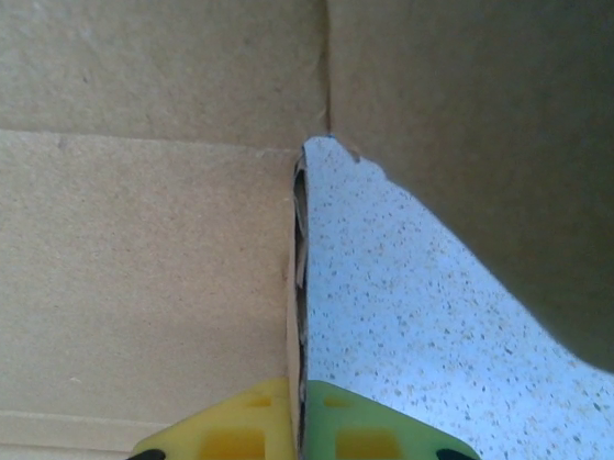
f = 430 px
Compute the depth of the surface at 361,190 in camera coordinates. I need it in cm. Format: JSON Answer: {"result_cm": 35.1}
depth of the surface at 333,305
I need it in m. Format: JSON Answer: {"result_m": 0.292}
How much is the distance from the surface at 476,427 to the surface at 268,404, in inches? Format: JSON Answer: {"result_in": 8.8}
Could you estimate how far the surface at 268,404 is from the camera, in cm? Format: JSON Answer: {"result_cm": 7.8}
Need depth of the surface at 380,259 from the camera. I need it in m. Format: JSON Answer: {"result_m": 0.315}
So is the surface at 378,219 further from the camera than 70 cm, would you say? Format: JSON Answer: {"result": false}
